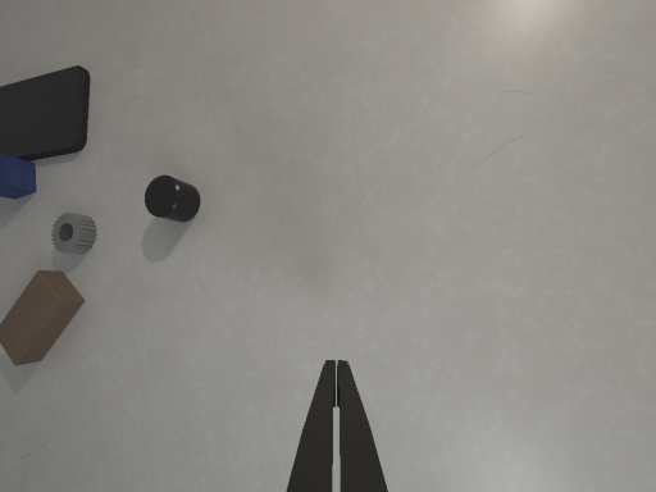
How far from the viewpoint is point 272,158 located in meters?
0.25

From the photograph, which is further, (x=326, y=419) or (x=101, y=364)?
(x=101, y=364)

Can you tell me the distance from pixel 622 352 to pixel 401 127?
0.561 ft

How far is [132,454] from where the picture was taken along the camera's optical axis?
259 millimetres

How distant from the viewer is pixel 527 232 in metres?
0.20

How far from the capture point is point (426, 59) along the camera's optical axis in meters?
0.23

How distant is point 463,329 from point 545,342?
0.04 metres

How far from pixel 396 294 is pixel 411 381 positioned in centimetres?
5.1

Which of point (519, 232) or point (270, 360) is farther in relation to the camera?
point (270, 360)

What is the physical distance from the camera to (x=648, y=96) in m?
0.19

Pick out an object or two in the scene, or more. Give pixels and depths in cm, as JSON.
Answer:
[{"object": "phone", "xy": [45, 114], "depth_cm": 31.3}, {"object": "block", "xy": [17, 177], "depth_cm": 30.5}, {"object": "gear", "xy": [81, 233], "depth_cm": 28.0}, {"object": "cylinder", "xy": [172, 199], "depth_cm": 24.2}, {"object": "box", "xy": [39, 317], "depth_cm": 27.3}]

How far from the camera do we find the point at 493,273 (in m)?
0.20

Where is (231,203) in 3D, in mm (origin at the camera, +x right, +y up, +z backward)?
(-70, 31, -257)

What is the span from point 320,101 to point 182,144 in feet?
0.38

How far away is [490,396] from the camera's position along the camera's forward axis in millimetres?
195

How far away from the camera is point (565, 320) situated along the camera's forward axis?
0.19m

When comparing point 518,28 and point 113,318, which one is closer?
point 518,28

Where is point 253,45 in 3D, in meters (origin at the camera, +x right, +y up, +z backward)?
(-0.056, 0.150, -0.266)
